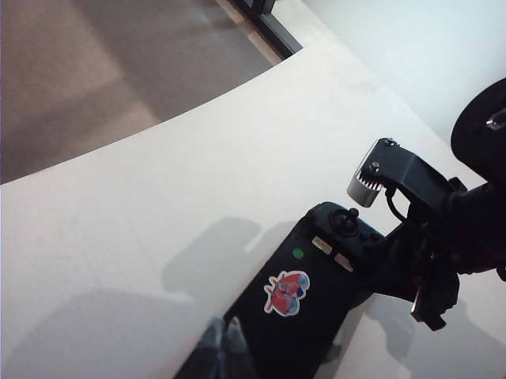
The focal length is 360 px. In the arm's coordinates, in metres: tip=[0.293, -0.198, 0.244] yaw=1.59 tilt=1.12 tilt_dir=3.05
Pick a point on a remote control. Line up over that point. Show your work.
Remote control: pixel (292, 317)
Where the gripper would land: below the picture
Error right in the picture ≈ 0.085 m
Error up in the picture ≈ 0.062 m
Picture right, in the arm's axes = (cos(yaw), sin(yaw)) = (cos(1.59), sin(1.59)) = (-0.019, 1.000)
Picture up, in the arm's axes = (-sin(yaw), cos(yaw)) = (-1.000, -0.019)
Move = error right · picture right + error up · picture up = 0.085 · (-0.019, 1.000) + 0.062 · (-1.000, -0.019) = (-0.064, 0.084) m
Goal = tip + move = (0.293, -0.198) + (-0.064, 0.084) = (0.229, -0.114) m
Distance to move = √((-0.064)² + 0.084²) = 0.106 m
Lined up before moving (within 0.02 m)? 0.106 ≥ 0.02, so no
